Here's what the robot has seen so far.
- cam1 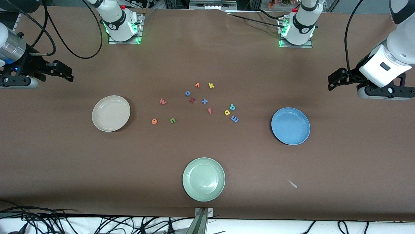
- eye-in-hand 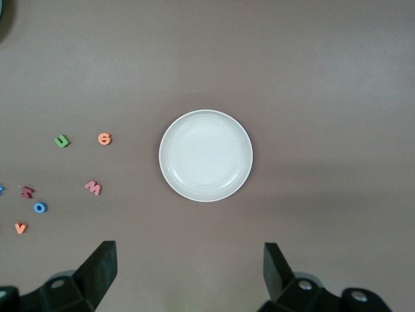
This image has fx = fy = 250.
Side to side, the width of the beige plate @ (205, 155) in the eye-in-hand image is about 7.8 inches.
